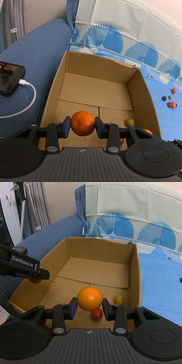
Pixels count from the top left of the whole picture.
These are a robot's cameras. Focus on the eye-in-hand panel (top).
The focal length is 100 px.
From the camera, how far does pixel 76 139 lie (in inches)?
10.03

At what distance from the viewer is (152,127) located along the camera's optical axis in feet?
0.802

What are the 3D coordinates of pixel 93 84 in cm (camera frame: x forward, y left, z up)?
(39.8, -1.2, 2.5)

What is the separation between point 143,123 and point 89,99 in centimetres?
19.8

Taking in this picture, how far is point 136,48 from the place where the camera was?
592mm

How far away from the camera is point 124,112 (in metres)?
0.351

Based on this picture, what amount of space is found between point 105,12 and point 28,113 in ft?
1.984

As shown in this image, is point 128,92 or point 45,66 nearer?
point 45,66

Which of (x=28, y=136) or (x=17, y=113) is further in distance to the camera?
(x=17, y=113)

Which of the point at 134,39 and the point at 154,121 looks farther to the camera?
the point at 134,39

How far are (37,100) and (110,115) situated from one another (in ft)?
0.745

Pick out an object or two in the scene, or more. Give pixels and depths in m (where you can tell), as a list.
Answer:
- orange mandarin (82, 123): 0.123 m
- white cable (17, 113)
- open cardboard box (135, 78): 0.383 m

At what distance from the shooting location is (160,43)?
0.547 meters

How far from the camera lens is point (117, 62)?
361 millimetres

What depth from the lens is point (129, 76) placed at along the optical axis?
40.3 cm

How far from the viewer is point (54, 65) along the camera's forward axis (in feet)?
1.040

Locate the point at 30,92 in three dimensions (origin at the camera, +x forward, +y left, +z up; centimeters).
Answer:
(18.4, 12.2, -0.2)

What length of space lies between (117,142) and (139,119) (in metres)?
0.288
